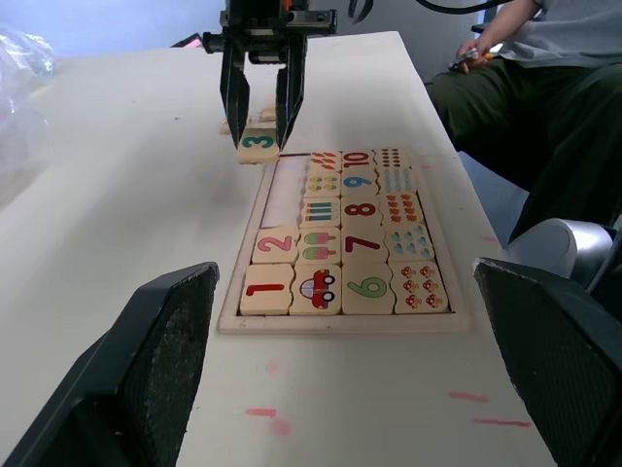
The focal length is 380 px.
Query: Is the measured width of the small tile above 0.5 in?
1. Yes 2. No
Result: 1. Yes
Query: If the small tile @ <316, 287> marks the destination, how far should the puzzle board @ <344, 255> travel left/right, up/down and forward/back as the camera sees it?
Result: left 0.7 in, down 0.7 in and back 0.7 in
